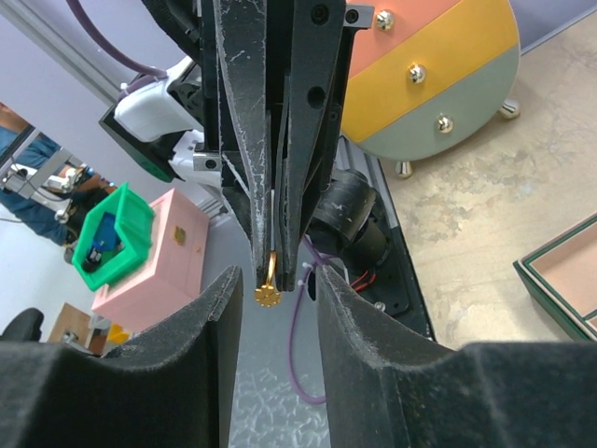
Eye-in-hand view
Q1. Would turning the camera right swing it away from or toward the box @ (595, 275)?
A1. Toward.

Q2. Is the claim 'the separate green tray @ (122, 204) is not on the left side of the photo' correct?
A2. No.

